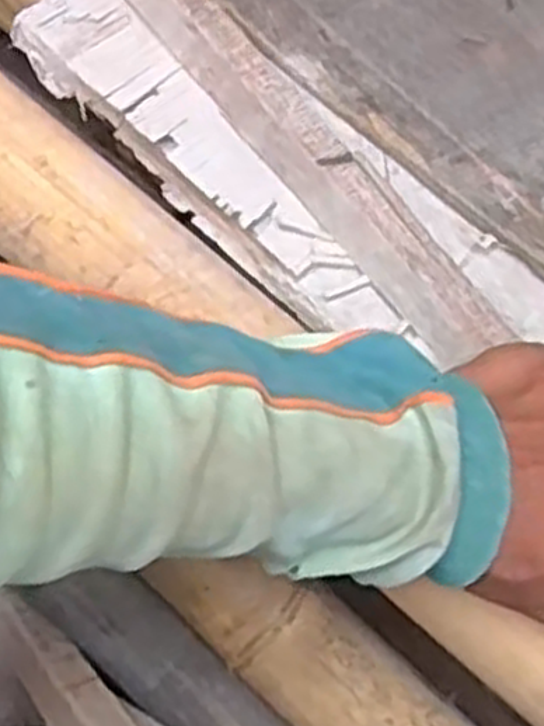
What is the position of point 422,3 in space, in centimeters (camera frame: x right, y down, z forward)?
(8.0, -18.7, 53.6)

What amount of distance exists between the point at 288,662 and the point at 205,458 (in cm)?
19.8

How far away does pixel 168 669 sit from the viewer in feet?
1.692

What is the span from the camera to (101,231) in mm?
421

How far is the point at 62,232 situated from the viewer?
1.386ft

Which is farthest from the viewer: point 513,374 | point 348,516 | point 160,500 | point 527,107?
point 527,107

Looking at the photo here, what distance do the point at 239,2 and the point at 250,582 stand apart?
10.60 inches

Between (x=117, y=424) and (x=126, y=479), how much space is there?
0.016 metres

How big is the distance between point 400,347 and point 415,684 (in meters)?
0.187

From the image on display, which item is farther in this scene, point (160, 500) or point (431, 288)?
point (431, 288)

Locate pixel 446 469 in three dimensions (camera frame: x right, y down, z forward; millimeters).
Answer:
(56, 33, 361)

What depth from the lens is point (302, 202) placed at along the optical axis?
1.494 ft

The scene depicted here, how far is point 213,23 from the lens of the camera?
0.453 metres

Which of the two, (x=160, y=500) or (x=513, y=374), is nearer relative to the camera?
(x=160, y=500)

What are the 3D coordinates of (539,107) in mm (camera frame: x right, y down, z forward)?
(135, -129, 531)

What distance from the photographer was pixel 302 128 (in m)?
0.448

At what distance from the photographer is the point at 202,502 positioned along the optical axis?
32.1cm

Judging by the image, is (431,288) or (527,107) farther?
(527,107)

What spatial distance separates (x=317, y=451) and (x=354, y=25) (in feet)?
0.845

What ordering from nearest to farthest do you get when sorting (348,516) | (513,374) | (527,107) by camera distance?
(348,516) → (513,374) → (527,107)

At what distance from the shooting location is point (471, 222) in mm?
490

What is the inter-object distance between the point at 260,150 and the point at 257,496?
18.1 cm

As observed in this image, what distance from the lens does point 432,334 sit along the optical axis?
0.444m
